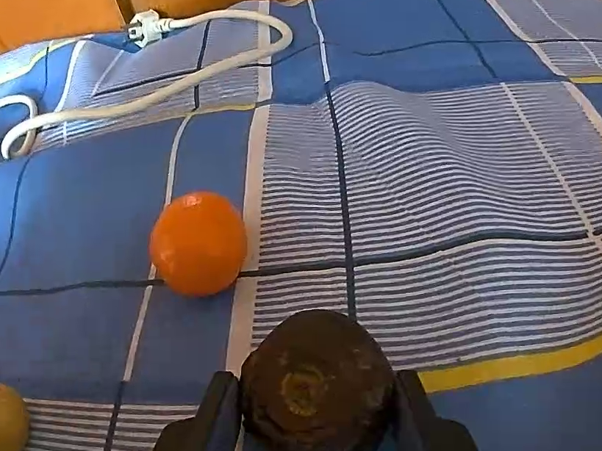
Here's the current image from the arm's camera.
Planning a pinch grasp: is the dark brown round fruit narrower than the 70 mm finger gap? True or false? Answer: true
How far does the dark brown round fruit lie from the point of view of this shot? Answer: 106 mm
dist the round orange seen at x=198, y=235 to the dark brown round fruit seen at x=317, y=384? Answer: 68 mm
